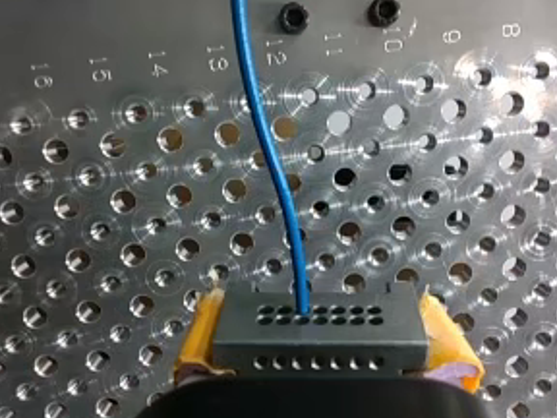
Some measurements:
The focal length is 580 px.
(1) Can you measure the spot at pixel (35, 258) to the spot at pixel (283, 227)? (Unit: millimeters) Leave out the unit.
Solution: 91
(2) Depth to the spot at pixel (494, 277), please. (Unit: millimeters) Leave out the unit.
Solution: 214
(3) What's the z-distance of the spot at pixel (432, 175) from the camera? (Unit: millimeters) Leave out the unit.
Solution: 207
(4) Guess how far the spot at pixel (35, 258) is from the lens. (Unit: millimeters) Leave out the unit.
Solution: 218
